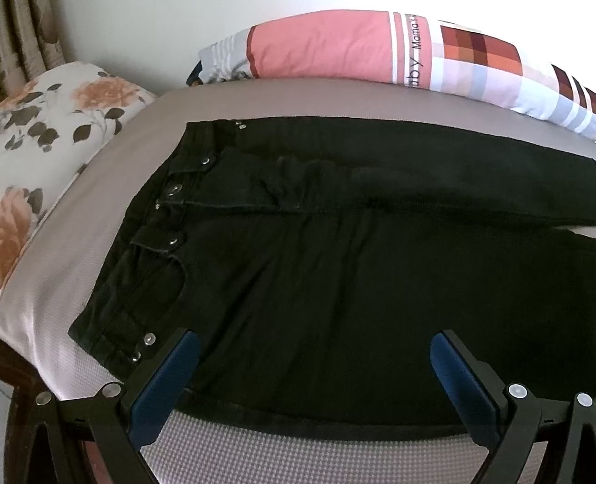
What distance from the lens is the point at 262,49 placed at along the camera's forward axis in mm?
483

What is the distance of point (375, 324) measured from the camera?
18.7cm

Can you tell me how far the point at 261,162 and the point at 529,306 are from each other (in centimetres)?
29.3

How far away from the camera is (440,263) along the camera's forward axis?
0.692 feet

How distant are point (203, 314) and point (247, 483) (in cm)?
12.7

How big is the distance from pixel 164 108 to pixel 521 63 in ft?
2.434

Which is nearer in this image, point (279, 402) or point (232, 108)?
point (279, 402)

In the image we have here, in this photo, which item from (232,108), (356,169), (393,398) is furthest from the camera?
(232,108)

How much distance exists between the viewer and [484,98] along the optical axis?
1.379 feet

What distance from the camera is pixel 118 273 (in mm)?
222

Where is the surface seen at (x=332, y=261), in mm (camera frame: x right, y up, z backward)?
(28, -15, -222)

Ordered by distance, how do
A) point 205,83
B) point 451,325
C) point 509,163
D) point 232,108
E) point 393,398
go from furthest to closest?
point 205,83
point 232,108
point 509,163
point 451,325
point 393,398

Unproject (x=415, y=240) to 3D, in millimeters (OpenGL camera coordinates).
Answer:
(102, 2, -227)

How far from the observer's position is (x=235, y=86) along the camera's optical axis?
52.3cm

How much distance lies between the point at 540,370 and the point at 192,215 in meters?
0.341

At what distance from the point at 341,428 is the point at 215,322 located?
0.116m

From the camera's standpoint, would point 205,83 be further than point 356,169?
Yes

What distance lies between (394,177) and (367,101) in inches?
9.65

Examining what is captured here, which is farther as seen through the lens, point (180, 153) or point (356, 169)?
point (180, 153)

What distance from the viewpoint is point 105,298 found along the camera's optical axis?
207 millimetres

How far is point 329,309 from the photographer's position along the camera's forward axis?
19.8 cm

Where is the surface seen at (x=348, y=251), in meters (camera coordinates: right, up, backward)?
(0.041, -0.007, -0.226)

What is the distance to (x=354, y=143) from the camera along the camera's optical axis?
1.039 ft
